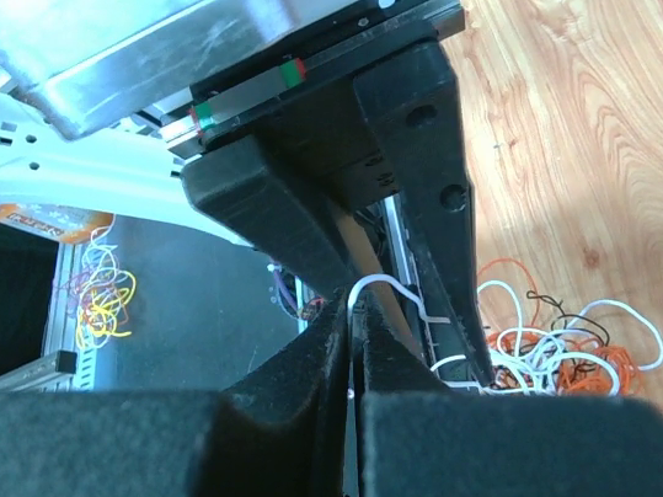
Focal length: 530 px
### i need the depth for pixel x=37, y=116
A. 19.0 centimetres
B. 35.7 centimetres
B

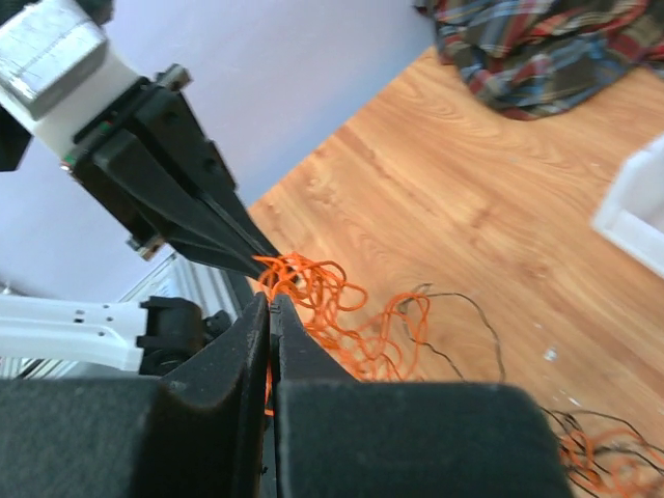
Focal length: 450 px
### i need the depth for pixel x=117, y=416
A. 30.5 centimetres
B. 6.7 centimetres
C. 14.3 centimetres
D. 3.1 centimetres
D

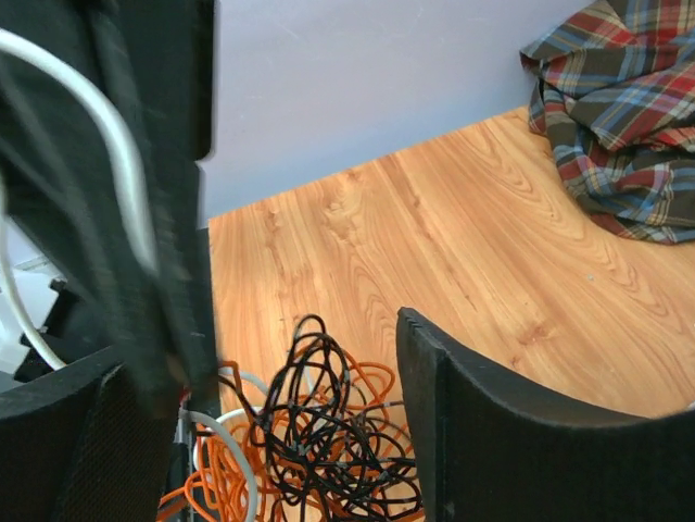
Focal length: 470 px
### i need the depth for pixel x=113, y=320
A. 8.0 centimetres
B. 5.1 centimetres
A

